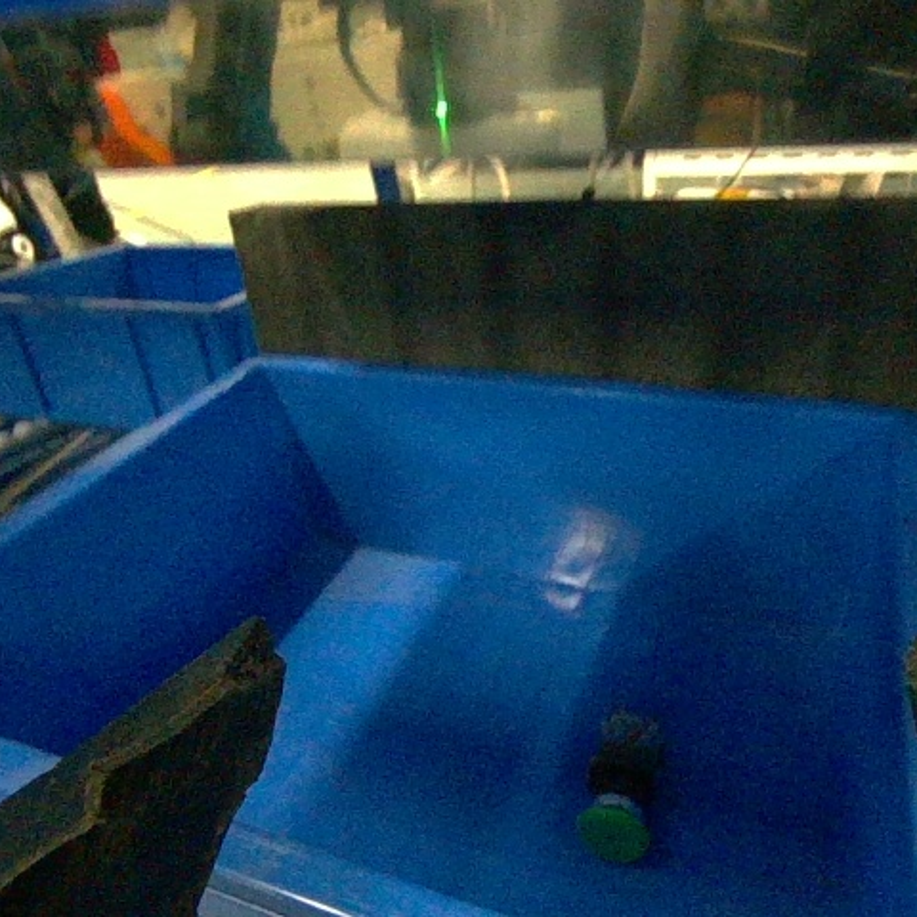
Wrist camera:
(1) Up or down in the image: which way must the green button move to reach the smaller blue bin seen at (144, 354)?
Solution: up
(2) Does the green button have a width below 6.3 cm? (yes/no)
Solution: yes
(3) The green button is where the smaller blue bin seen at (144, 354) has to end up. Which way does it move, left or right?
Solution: right
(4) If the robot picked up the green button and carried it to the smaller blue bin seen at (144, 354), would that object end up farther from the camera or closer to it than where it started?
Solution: farther
